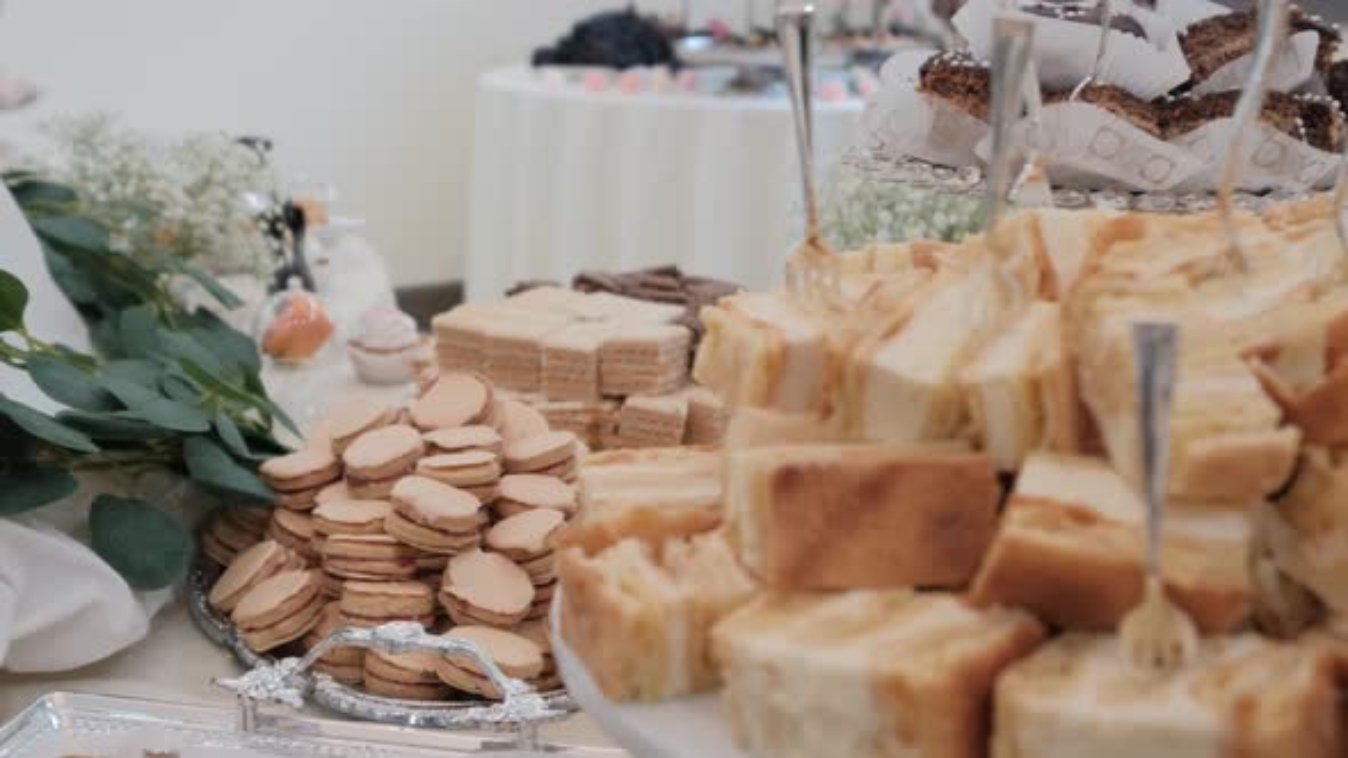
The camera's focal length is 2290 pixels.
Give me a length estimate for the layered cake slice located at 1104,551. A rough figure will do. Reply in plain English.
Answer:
Judging from the image, the layered cake slice located at 1104,551 is about 0.1 m long.
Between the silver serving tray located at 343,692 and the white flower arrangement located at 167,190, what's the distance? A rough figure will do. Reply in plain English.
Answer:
Taking depth into account, the silver serving tray located at 343,692 and the white flower arrangement located at 167,190 are 0.9 m apart.
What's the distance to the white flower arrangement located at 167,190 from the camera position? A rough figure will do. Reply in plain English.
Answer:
The white flower arrangement located at 167,190 lies at roughly 2.2 m from the camera.
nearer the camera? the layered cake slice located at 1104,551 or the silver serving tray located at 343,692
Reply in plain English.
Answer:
Between the layered cake slice located at 1104,551 and the silver serving tray located at 343,692, the one closer to the camera is the layered cake slice.
